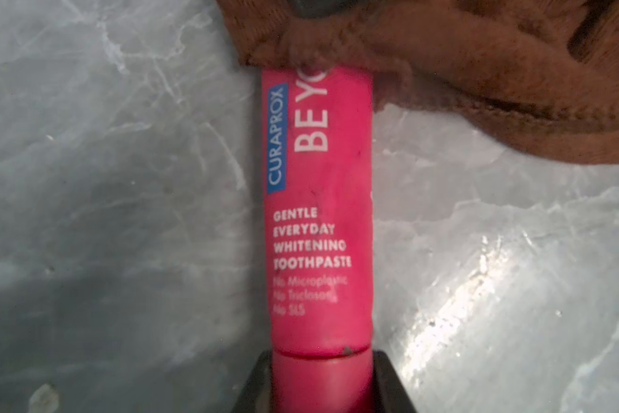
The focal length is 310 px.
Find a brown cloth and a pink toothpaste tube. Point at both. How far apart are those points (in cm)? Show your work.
Brown cloth: pixel (526, 55), depth ≈ 9.4 cm
Pink toothpaste tube: pixel (316, 219), depth ≈ 8.4 cm
Offset in the image plane ≈ 7.8 cm
Depth offset = 9.4 - 8.4 = 1.0 cm
Distance = √(offset in the image plane² + depth offset²) = √(7.8² + 1.0²) = 7.9 cm
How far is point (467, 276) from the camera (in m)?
0.107
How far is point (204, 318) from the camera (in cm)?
9.9
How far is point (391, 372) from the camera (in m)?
0.083
